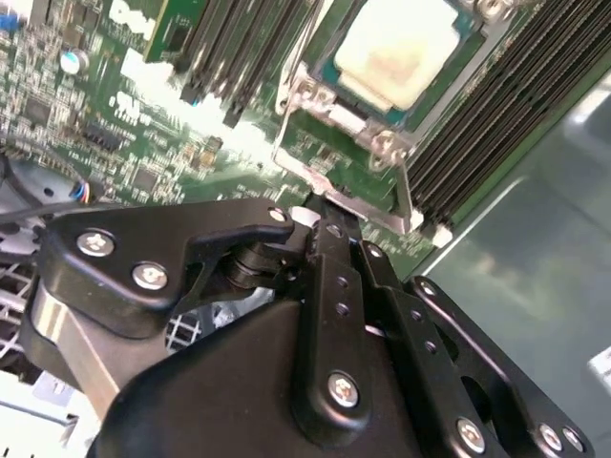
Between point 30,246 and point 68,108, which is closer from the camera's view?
point 68,108

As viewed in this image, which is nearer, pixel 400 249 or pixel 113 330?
pixel 113 330

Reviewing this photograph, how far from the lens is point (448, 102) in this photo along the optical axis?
179 millimetres

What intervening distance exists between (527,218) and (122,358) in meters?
0.18

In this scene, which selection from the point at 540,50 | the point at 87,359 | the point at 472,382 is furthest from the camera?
the point at 540,50

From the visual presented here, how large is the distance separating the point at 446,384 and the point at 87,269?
0.07 metres

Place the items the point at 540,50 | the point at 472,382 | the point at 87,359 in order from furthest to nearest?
the point at 540,50 → the point at 472,382 → the point at 87,359

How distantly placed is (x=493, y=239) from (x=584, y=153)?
55 mm

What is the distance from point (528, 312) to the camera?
155 millimetres

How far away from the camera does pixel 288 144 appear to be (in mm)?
193

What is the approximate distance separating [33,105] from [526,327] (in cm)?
24.4

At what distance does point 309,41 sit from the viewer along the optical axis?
0.17 meters

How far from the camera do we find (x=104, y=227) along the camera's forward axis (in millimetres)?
74

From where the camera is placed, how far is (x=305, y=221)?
134 mm

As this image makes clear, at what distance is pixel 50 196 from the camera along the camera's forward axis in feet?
0.73

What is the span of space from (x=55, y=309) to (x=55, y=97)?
0.510ft

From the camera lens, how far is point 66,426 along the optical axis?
0.604 ft

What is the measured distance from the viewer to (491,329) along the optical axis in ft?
0.55

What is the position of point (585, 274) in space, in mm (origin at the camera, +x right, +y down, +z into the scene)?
(107, 18, 142)

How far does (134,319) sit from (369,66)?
0.475ft

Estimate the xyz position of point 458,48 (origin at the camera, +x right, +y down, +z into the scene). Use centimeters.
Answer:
(6.8, -7.9, 16.5)

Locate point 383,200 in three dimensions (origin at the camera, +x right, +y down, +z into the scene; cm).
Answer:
(4.4, -1.5, 20.9)

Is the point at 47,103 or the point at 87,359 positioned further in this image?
the point at 47,103
